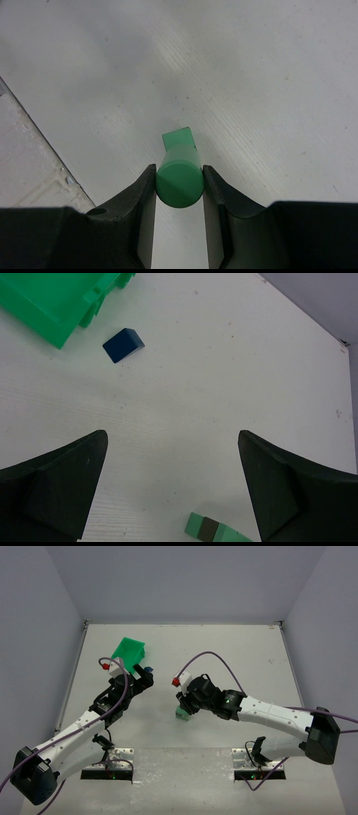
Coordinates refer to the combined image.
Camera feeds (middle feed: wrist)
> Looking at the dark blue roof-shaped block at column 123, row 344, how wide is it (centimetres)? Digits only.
3.0
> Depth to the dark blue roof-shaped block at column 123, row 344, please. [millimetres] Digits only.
288
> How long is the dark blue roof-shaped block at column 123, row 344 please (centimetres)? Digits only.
4.9
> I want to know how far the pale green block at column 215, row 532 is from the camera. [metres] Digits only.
0.274
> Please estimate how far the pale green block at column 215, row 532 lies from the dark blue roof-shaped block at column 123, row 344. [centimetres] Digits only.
26.9
